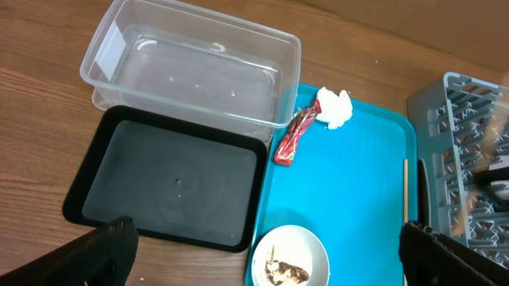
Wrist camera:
What 3D move in camera directions (left/right, up/down, forward/back) takes the black tray located at x=171, y=171 to the position of the bowl located at x=299, y=250? -> 0.212 m to the right, 0.126 m down and 0.014 m back
quick one: does the black tray located at x=171, y=171 move right or left to get to the red wrapper? -> right
Vertically in the image, from the bowl located at x=299, y=250 to the red wrapper: up or down? -> up
